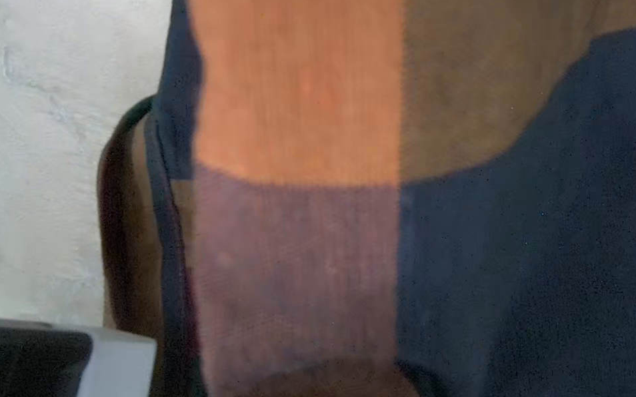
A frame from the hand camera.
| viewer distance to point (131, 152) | 22.4 centimeters. |
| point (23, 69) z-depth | 24.4 centimeters. |
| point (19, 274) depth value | 25.9 centimeters. |
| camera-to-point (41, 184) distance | 24.8 centimeters. |
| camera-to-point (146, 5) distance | 21.7 centimeters. |
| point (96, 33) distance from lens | 22.8 centimeters. |
